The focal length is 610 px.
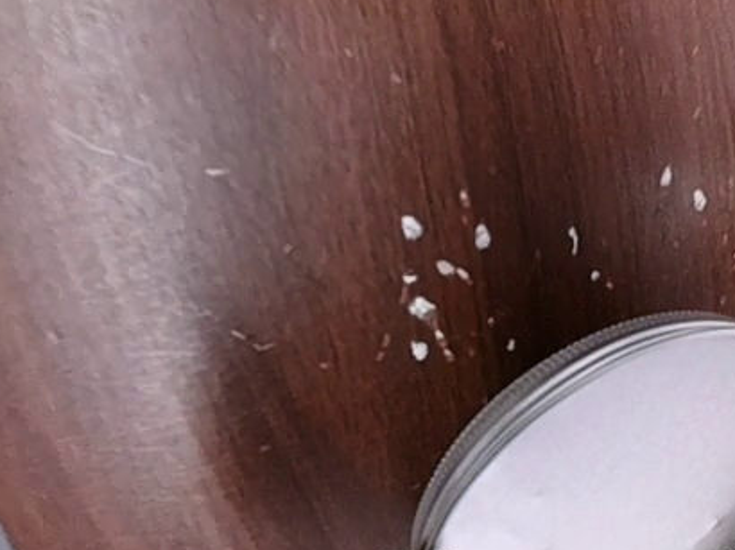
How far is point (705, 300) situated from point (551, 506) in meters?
0.056

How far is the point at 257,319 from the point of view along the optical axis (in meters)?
0.108

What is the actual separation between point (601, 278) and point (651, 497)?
4.4 centimetres

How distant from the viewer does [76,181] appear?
9.9 centimetres

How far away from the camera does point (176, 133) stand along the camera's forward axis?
3.91 inches

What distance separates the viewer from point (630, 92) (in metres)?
0.105

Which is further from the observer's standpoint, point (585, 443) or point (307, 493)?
point (307, 493)

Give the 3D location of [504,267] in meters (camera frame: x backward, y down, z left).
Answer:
(-0.110, -0.001, -0.025)

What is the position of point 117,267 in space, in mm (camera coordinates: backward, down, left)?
(-103, -1, 45)

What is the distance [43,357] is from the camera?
10.6 centimetres

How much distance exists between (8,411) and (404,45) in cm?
10.4

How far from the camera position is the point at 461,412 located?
0.116 meters

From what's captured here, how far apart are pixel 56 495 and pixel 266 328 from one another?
6.1 cm

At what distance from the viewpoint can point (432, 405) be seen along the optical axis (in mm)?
115

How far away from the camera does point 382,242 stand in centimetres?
10.7

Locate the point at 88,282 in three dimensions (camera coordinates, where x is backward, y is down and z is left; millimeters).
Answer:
(-103, 2, 51)

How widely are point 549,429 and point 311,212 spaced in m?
0.055

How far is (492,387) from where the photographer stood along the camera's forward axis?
116 mm

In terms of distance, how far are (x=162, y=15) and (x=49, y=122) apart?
28mm
